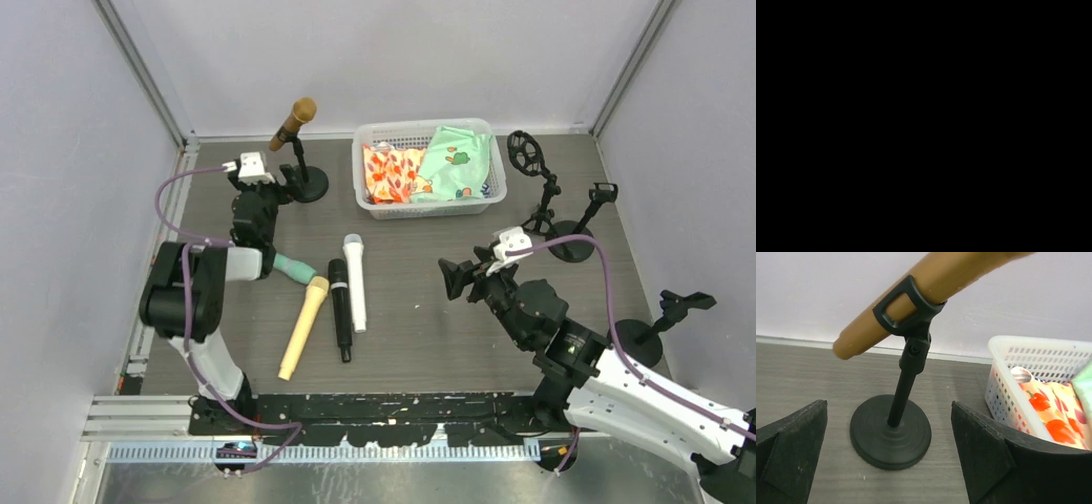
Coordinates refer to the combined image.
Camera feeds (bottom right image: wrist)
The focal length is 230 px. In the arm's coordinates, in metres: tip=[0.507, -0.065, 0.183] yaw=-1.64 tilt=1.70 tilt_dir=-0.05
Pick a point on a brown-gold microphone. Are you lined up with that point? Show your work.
Brown-gold microphone: at (925, 293)
Where the gripper would land if lowered vertically: (866, 496)
Offset right in the image ≈ 0.017 m
Offset up in the image ≈ 0.059 m
Image right, in the arm's axes = (cos(yaw), sin(yaw)) = (cos(-1.64), sin(-1.64)) = (-0.069, -0.998)
Image up, in the arm's axes = (-sin(yaw), cos(yaw)) = (0.998, -0.069)
Move = offset right × image right + offset up × image up = 0.017 × (-0.069, -0.998) + 0.059 × (0.998, -0.069) = (0.058, -0.021) m
Target = tip + move = (0.507, -0.065) + (0.058, -0.021) = (0.565, -0.086) m
Distance to move = √(0.058² + (-0.021)²) = 0.062 m
Lined up (within 0.02 m)? 0.062 ≥ 0.02, so no
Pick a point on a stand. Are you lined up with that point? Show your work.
Stand: at (891, 433)
Where the gripper would land if lowered vertically: (866, 496)
Offset right in the image ≈ 0.025 m
Offset up in the image ≈ 0.072 m
Image right, in the arm's axes = (cos(yaw), sin(yaw)) = (cos(-1.64), sin(-1.64)) = (-0.069, -0.998)
Image up, in the arm's axes = (-sin(yaw), cos(yaw)) = (0.998, -0.069)
Move = offset right × image right + offset up × image up = 0.025 × (-0.069, -0.998) + 0.072 × (0.998, -0.069) = (0.070, -0.030) m
Target = tip + move = (0.507, -0.065) + (0.070, -0.030) = (0.577, -0.095) m
Distance to move = √(0.070² + (-0.030)²) = 0.076 m
Lined up (within 0.02 m)? 0.076 ≥ 0.02, so no
